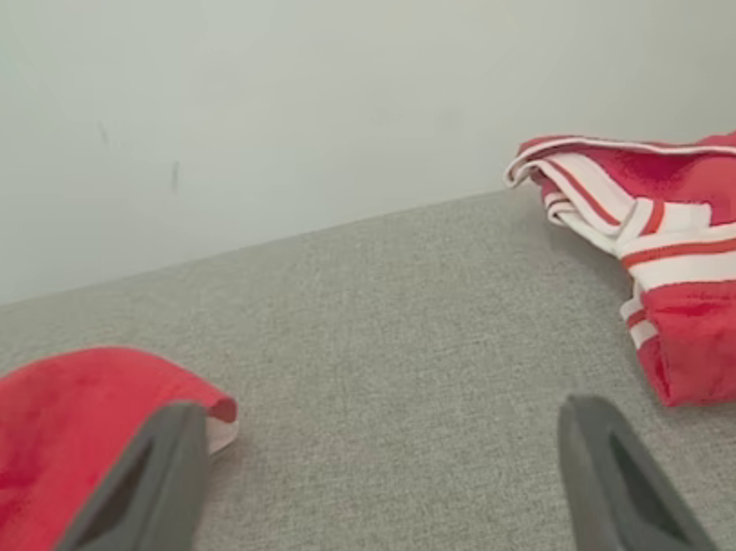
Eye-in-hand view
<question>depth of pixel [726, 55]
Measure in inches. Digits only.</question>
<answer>22.6</answer>
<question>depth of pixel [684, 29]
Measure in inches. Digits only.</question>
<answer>22.3</answer>
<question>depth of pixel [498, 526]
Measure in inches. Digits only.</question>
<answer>8.7</answer>
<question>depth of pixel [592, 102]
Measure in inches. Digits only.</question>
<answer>23.0</answer>
